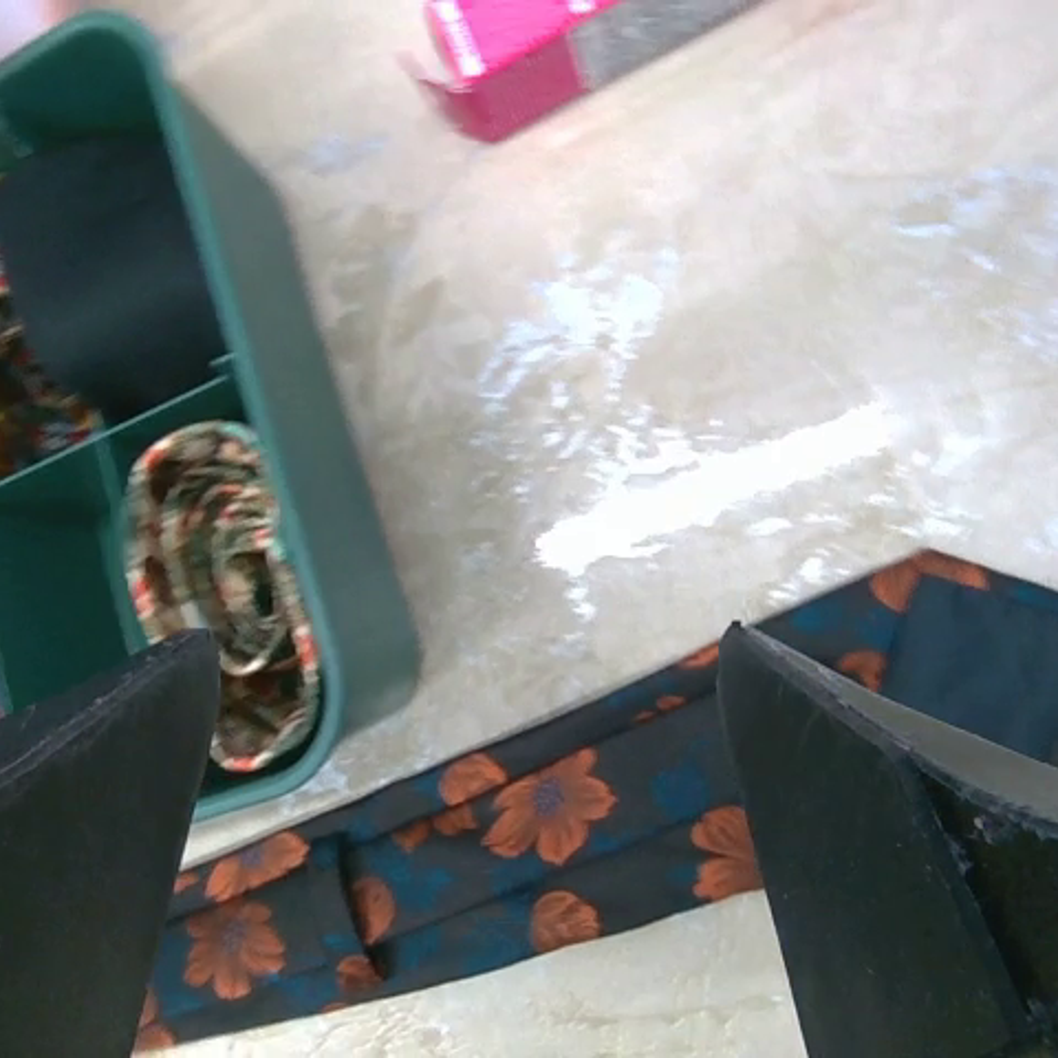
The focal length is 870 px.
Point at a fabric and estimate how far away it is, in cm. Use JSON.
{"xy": [206, 563], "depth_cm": 26.8}
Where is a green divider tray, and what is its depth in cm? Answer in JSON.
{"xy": [40, 538], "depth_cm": 30.4}
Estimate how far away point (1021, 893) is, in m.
0.07
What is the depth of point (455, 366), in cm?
30.3
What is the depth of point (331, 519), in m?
0.25
